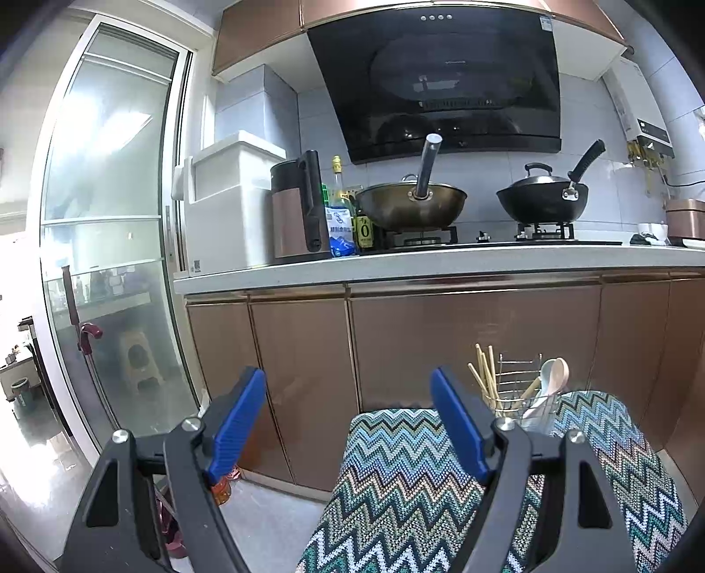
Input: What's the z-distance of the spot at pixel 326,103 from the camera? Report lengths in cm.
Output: 103.1 centimeters
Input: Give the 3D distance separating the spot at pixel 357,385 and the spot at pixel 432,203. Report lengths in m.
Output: 0.489 meters
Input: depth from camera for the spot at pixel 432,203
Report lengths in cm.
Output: 64.8 centimeters
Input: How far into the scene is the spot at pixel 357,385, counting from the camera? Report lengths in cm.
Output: 59.9 centimeters
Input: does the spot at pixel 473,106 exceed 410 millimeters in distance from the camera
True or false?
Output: true
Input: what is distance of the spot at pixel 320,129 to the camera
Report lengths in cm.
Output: 107.1 centimeters
